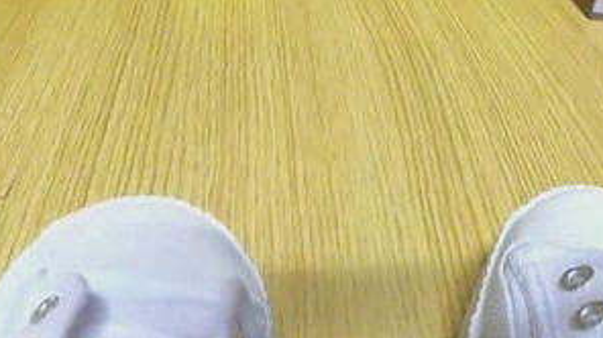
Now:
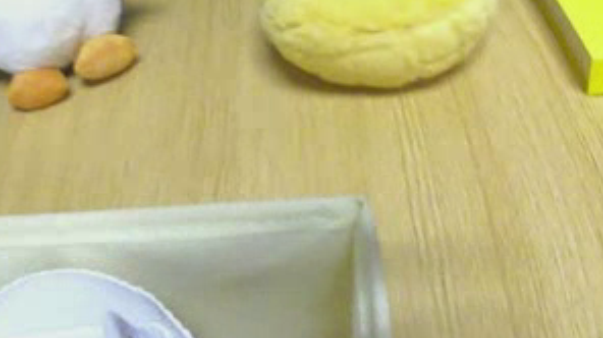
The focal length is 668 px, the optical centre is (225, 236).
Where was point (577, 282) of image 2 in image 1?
[25, 131]
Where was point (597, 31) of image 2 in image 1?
out of view
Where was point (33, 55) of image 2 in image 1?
out of view
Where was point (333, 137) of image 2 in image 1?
out of view
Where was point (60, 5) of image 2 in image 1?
out of view
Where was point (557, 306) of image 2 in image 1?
out of view
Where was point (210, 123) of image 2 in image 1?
out of view
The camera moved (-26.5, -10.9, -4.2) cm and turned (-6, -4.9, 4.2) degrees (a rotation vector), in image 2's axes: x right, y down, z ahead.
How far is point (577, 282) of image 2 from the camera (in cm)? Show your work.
In image 1: (25, 131)
Lens distortion: too large to triangulate
Estimated depth ≈ 33.4 cm
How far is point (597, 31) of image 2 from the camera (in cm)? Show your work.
In image 1: out of view, so can't triangulate
Estimated depth ≈ 39.5 cm
